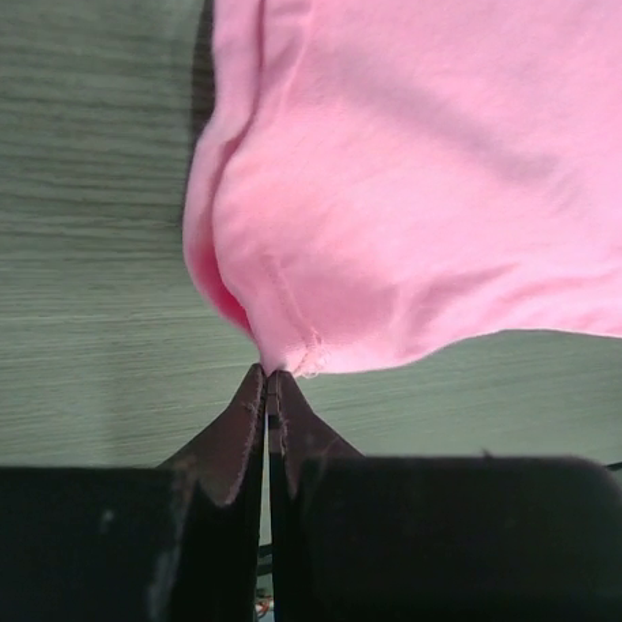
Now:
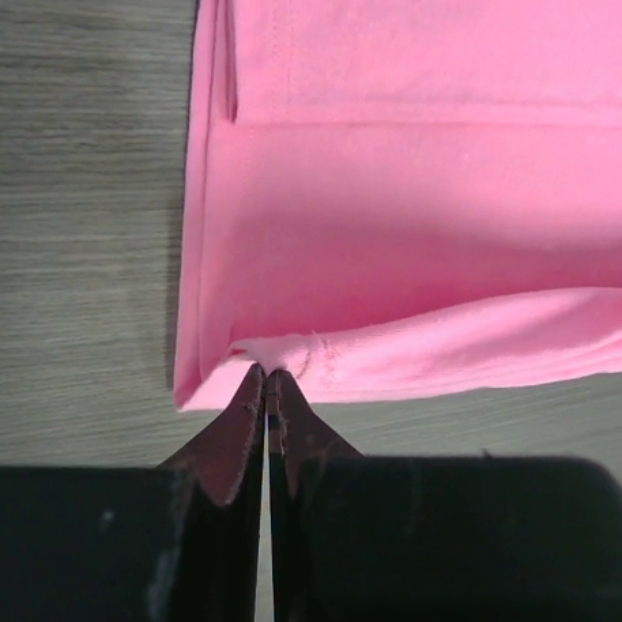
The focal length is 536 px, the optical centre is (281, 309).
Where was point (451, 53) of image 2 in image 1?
out of view
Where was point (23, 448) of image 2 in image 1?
out of view
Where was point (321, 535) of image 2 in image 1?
on the gripper
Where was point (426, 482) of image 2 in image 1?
on the gripper
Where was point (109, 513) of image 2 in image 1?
on the gripper
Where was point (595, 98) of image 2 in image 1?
out of view
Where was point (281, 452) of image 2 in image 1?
on the gripper
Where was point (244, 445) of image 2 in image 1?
on the gripper
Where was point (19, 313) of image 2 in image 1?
out of view
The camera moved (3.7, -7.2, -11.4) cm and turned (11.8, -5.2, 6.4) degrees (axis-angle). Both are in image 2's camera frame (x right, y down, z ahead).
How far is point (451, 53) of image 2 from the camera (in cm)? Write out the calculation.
In image 1: out of view, so can't triangulate
Estimated depth: about 20.0 cm
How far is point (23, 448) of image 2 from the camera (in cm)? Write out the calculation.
In image 1: out of view, so can't triangulate
Estimated depth: about 23.5 cm
